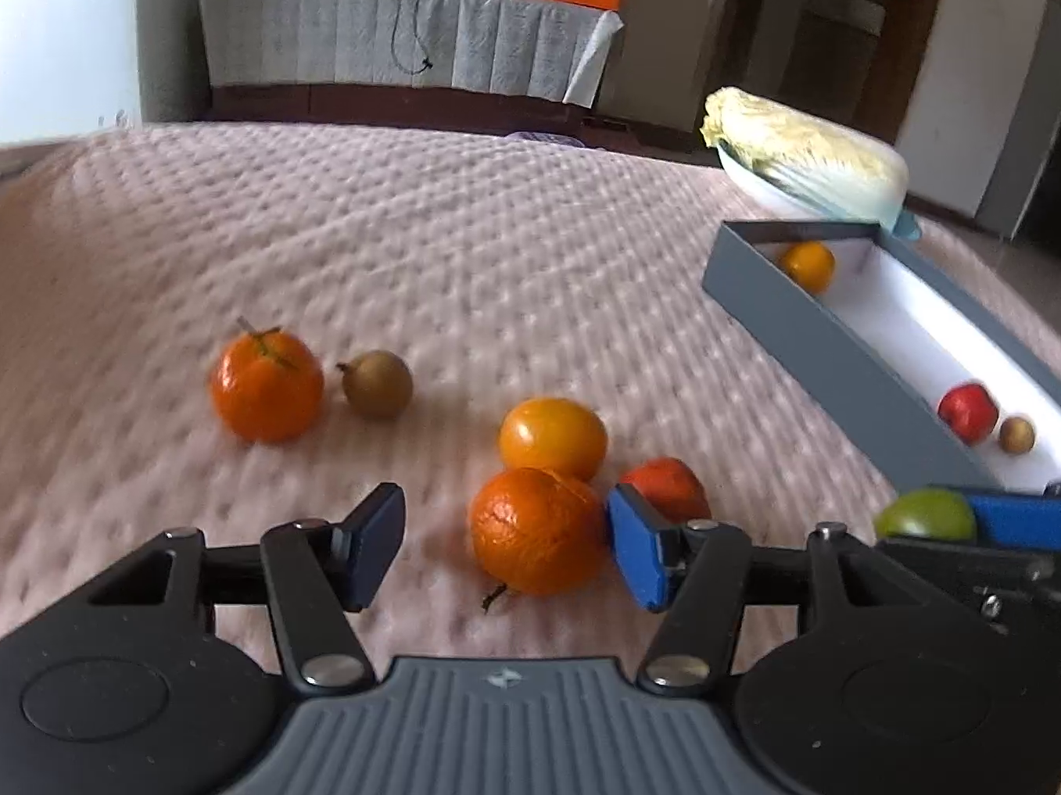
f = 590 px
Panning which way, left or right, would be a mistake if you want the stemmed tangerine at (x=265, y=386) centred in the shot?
Right

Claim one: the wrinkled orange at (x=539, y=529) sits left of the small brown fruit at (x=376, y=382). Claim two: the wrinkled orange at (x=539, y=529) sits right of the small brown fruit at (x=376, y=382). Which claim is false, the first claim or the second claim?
The first claim

